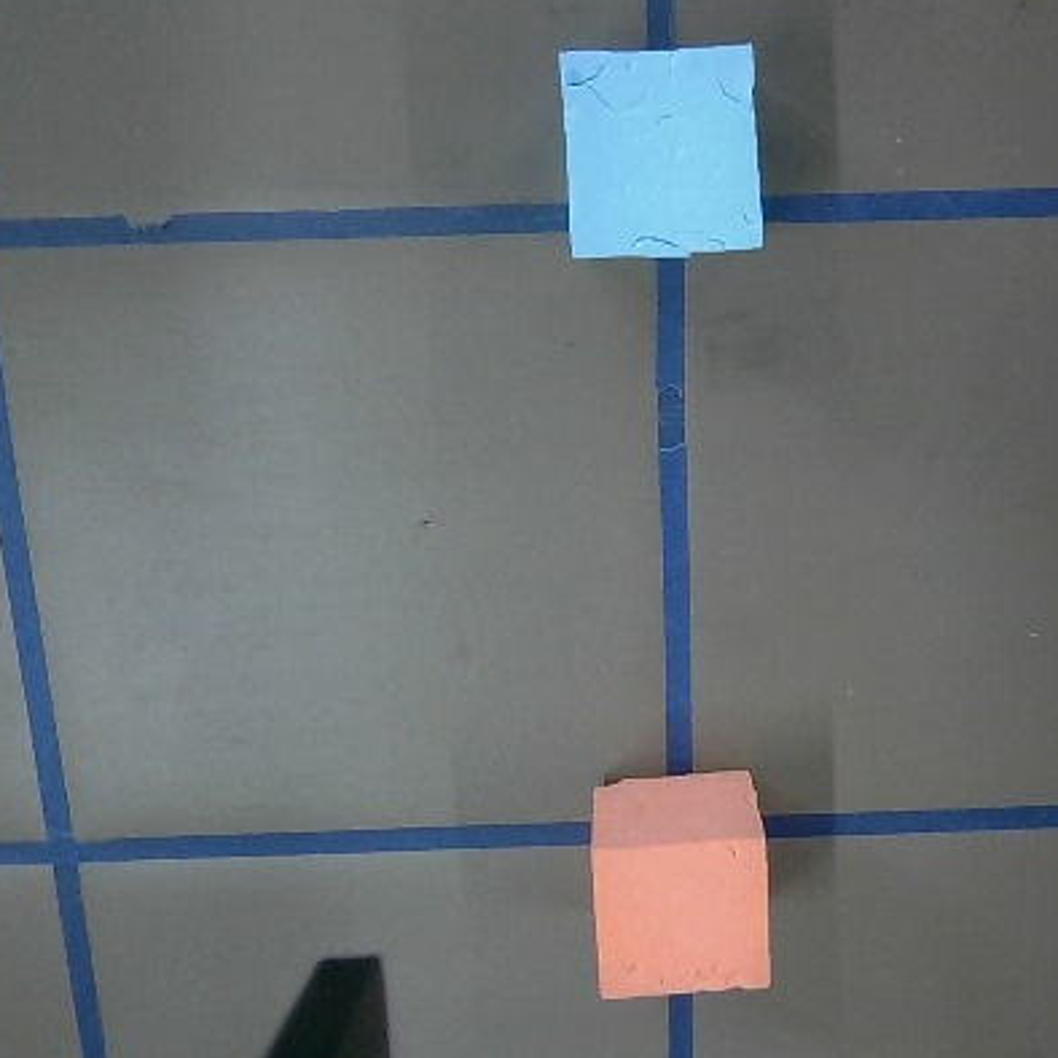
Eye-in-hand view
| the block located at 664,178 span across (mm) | 57 |
